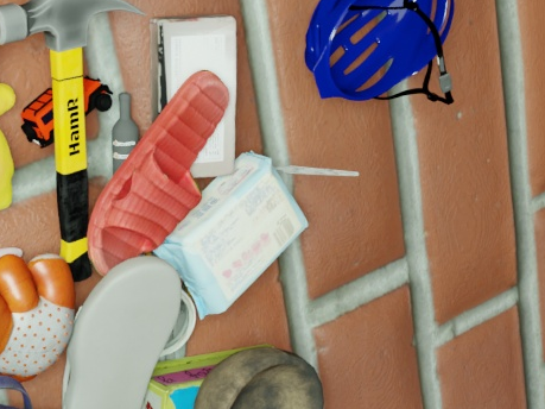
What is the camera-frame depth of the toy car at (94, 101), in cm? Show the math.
Edges: (25, 136), (107, 85)
Physical span across the line of sight ≈ 10.1 cm
Span in the image = √((107 - 25)² + (136 - 85)²) = 97 px
Focal length ≈ 1090 px
Distance from the camera = focal length · physical span / span in the image = 1090 · 10.1 / 97 = 113.5 cm
